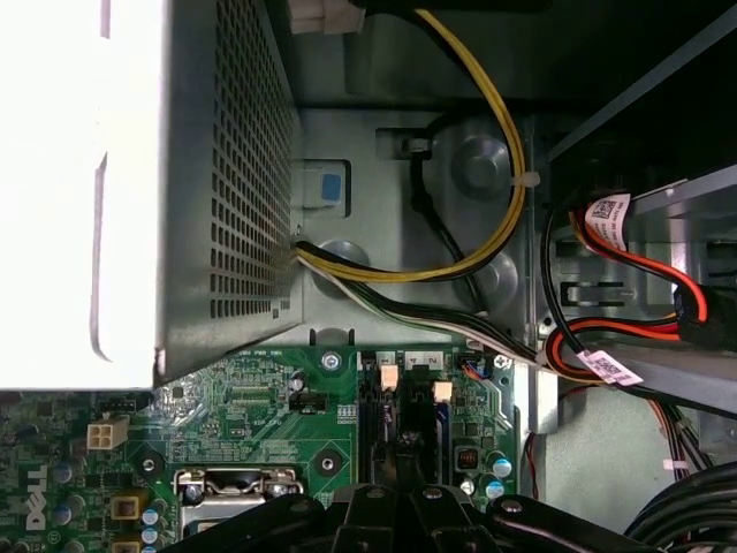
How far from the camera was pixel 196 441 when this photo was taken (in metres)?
0.192

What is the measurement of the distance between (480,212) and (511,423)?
95 millimetres

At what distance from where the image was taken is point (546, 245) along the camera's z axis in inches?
5.69

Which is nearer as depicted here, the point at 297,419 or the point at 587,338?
the point at 587,338

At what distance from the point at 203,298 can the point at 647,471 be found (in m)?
0.232

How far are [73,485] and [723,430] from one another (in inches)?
9.83

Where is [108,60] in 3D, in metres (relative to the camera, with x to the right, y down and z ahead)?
(-0.032, -0.027, 0.055)

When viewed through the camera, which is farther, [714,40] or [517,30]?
[517,30]

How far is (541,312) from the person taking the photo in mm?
205

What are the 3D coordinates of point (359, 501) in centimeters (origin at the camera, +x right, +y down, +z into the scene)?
(-0.2, 5.2, 10.7)

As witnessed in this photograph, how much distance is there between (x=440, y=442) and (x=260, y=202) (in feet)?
0.412

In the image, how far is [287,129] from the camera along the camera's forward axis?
159mm

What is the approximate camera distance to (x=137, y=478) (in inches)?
7.48

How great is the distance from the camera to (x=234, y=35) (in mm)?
88

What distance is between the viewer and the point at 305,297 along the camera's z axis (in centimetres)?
20.6

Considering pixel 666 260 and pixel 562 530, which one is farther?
pixel 666 260

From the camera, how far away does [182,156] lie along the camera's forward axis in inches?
2.40

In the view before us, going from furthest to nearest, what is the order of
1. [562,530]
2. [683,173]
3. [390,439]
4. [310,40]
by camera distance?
1. [390,439]
2. [310,40]
3. [683,173]
4. [562,530]

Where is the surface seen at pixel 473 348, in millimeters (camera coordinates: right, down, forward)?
(45, 29, 195)

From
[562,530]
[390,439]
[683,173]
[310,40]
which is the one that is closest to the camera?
[562,530]

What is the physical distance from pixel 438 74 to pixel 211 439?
0.174 meters

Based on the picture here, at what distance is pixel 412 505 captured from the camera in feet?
0.357
